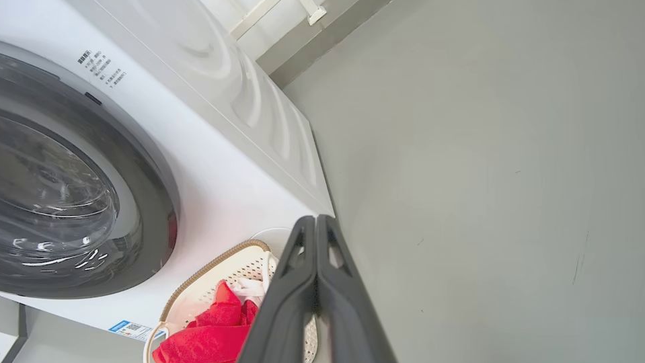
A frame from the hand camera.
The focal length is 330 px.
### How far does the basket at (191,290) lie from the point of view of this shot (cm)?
I'd say 63.7 centimetres.

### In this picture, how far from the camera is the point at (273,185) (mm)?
Looks like 520 millimetres.

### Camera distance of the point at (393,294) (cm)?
Maybe 50.7 centimetres.

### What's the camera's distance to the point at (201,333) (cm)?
About 50.6 centimetres from the camera.

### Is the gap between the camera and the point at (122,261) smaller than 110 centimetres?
Yep

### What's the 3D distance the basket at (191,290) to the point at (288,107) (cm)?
I get 46.2 centimetres.

